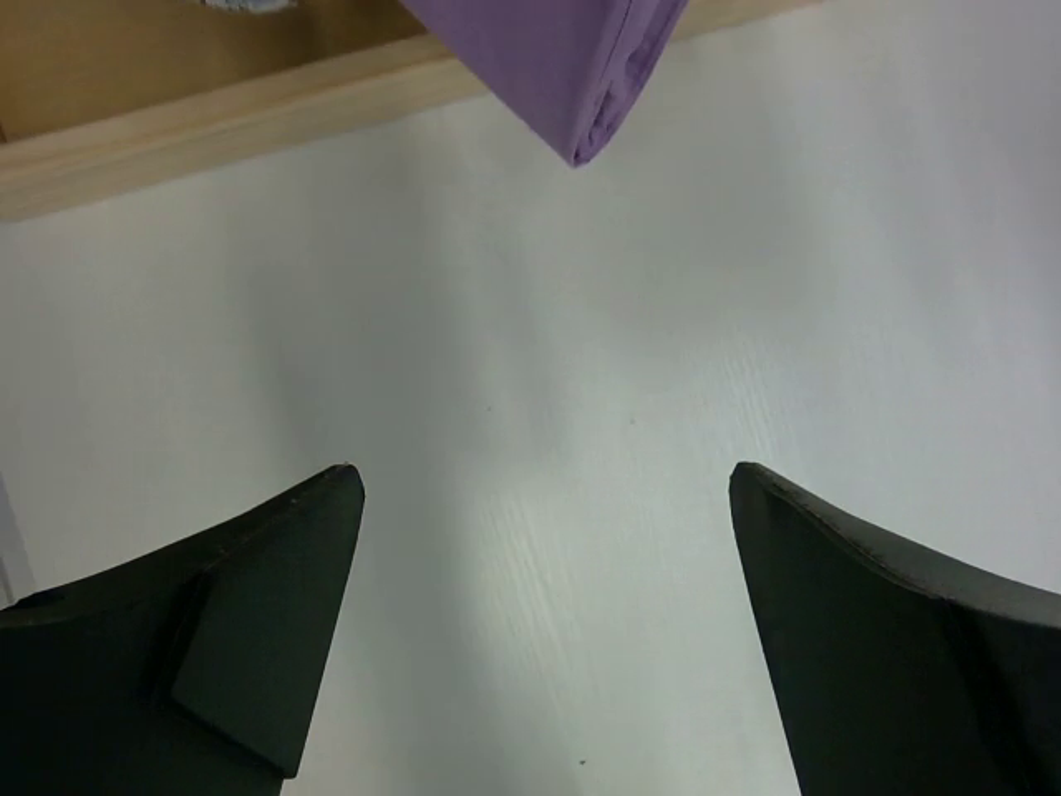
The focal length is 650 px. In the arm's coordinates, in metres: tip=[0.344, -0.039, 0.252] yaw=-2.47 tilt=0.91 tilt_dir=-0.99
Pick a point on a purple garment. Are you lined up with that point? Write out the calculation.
Purple garment: pixel (569, 62)
Spot straight below the gripper: (500, 446)
Offset right in the image ≈ 0.017 m
Offset up in the image ≈ 0.137 m
Image right, in the arm's axes = (cos(yaw), sin(yaw)) = (cos(-2.47), sin(-2.47)) = (-0.783, -0.622)
Image up, in the arm's axes = (-sin(yaw), cos(yaw)) = (0.622, -0.783)
Move = offset right × image right + offset up × image up = 0.017 × (-0.783, -0.622) + 0.137 × (0.622, -0.783) = (0.072, -0.118) m
Target = tip + move = (0.344, -0.039) + (0.072, -0.118) = (0.416, -0.157) m
Length of the move = √(0.072² + (-0.118)²) = 0.138 m
Lined up (within 0.02 m)? 0.138 ≥ 0.02, so no
